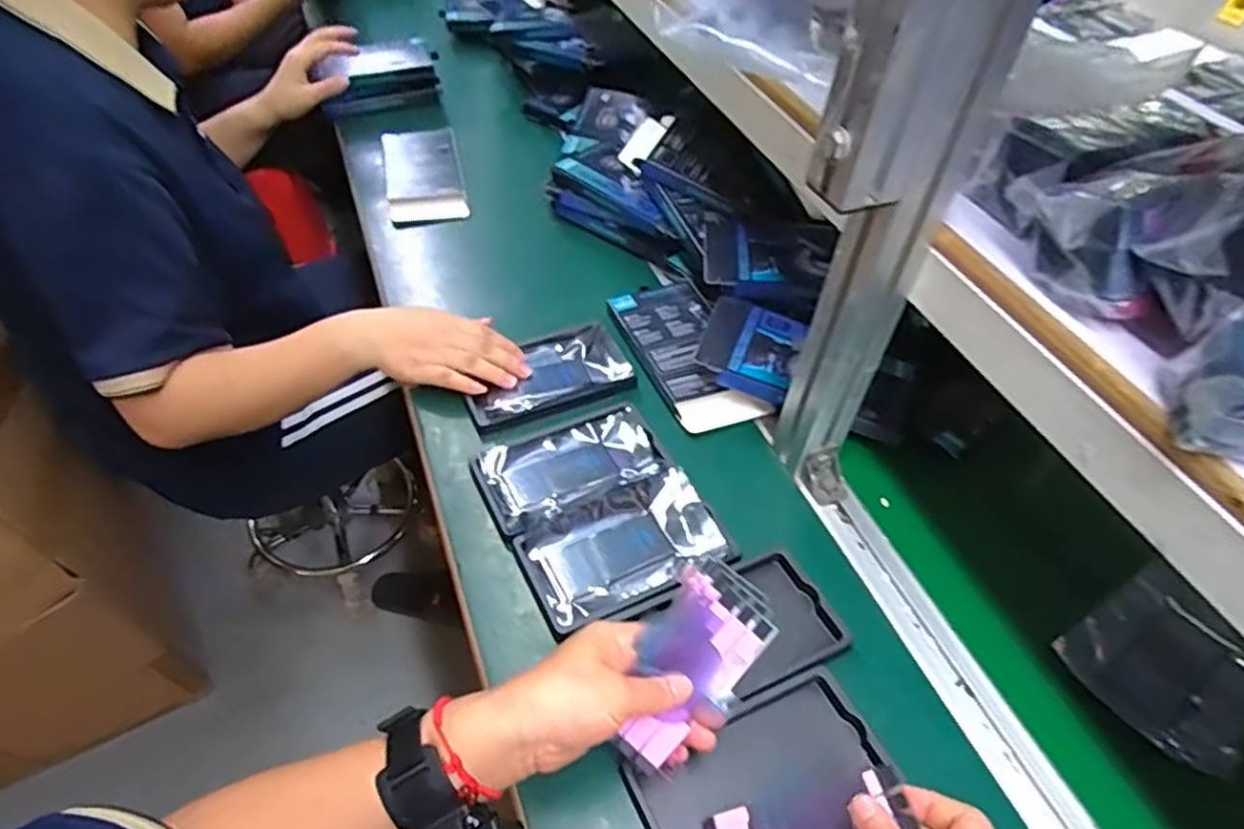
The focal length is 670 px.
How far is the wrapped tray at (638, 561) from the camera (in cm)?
53.3
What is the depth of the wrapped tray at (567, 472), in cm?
59.6
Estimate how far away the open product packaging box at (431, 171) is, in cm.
86.4
